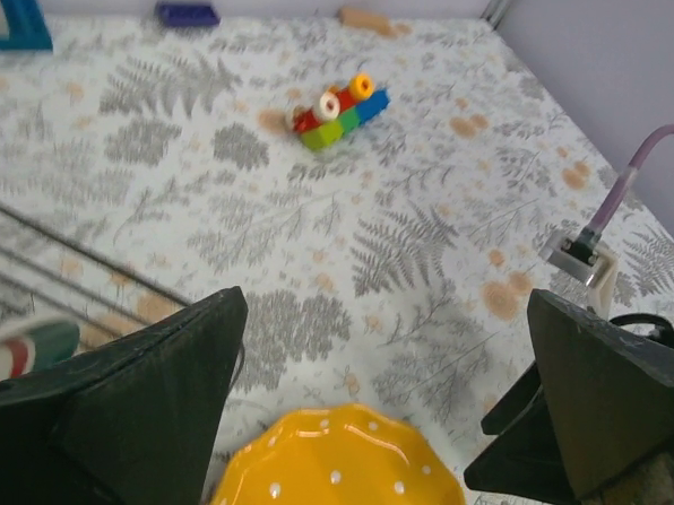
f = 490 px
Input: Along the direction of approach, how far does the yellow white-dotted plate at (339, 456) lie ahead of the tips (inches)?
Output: Around 1.0 inches forward.
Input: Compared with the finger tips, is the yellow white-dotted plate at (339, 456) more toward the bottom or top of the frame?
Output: The yellow white-dotted plate at (339, 456) is closer to the bottom edge than the finger tips.
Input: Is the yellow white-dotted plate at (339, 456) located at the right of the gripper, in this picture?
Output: No.
